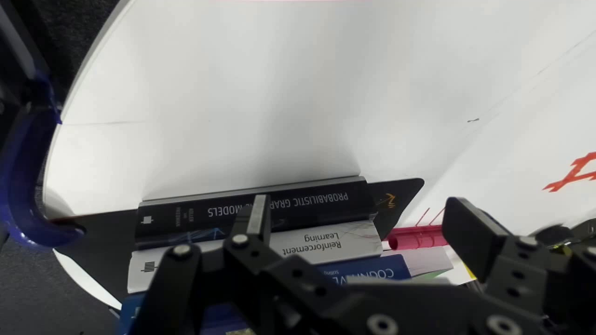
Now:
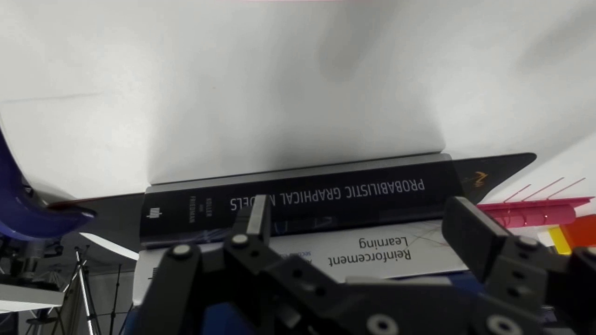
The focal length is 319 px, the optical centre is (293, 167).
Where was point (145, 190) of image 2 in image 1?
[137, 205]
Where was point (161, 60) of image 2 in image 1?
[181, 102]
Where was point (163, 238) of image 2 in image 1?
[155, 238]
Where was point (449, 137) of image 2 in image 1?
[363, 165]
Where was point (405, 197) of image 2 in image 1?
[336, 205]
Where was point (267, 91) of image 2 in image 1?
[242, 125]
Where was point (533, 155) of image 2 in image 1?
[422, 180]
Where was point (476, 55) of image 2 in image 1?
[365, 107]
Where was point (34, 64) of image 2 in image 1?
[101, 100]
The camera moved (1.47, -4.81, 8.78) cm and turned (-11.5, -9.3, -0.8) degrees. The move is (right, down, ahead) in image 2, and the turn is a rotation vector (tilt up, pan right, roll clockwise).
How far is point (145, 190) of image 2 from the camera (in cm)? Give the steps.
In image 1: (137, 205)
Lens distortion: small
With the camera's turn undone = (137, 205) rotated by (11.5, 9.3, 0.8) degrees = (197, 139)
Shift in x = 197 - 145 = 52 px
Pixels from centre = 197 - 293 = -96 px
Depth = (focal length * move right - pixels from centre * move ahead) / shift = (319 * 1.47 - (-96) * 8.78) / 52 = (468.93 - (-842.88)) / 52 = 1311.81 / 52 = 25.2 cm
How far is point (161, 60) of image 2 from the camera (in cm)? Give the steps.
In image 1: (181, 102)
Lens distortion: small
With the camera's turn undone = (181, 102) rotated by (11.5, 9.3, 0.8) degrees = (233, 35)
Shift in x = 233 - 161 = 72 px
Pixels from centre = 233 - 293 = -60 px
Depth = (focal length * move right - pixels from centre * move ahead) / shift = (319 * 1.47 - (-60) * 8.78) / 72 = (468.93 - (-526.8)) / 72 = 995.73 / 72 = 13.8 cm
